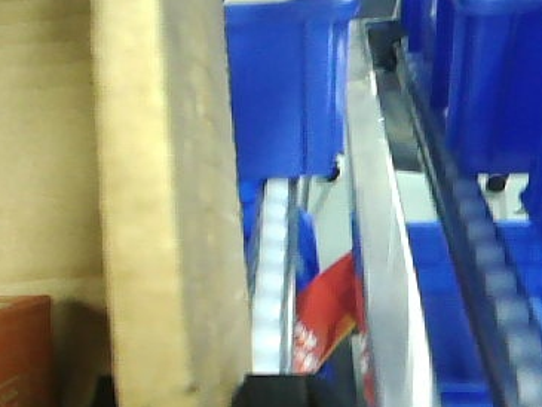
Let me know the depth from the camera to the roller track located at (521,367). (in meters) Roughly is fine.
Around 0.47 meters.
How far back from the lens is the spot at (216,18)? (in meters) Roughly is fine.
0.15 meters, roughly.
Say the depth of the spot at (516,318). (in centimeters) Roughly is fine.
It's 51 centimeters away.
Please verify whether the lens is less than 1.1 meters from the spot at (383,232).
yes
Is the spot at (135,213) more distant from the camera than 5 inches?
no
